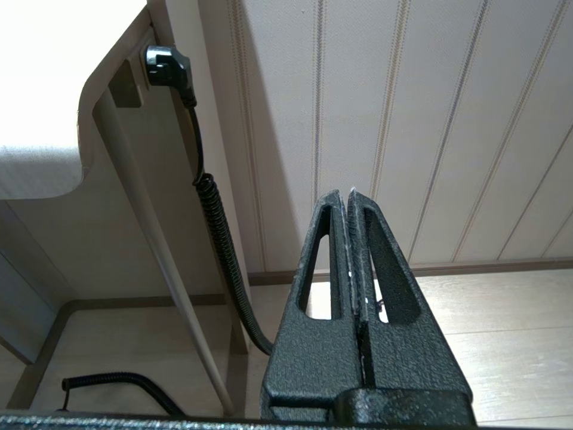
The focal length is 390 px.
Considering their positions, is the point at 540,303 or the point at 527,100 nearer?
the point at 527,100

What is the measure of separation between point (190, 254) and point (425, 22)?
72.3 cm

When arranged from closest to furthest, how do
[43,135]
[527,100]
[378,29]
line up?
[43,135] < [378,29] < [527,100]

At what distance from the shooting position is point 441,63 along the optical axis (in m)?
0.636

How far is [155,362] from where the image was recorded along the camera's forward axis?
44.28 inches

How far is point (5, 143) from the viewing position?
270mm

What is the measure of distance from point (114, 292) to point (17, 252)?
0.283 metres

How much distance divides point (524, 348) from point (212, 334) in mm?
897

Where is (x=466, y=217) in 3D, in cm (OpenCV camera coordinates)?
(46.9, 0.5, 96.2)

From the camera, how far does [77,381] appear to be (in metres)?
1.085

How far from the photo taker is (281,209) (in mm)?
934

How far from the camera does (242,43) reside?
24.16 inches

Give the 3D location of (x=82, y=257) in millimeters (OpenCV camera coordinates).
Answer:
(-545, 113, 1074)

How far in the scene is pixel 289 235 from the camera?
3.318ft

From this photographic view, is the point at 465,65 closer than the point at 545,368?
Yes

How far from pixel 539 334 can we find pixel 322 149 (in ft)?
2.789

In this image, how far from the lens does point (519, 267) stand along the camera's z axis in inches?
45.18

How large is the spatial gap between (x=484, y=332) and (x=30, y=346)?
1317mm

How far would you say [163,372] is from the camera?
3.625 ft

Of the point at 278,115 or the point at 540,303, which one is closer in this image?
the point at 278,115

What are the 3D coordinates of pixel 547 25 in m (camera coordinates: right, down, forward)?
(0.422, -0.307, 0.587)

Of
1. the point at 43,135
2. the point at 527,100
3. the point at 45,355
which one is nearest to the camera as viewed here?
the point at 43,135

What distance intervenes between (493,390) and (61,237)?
1.182m
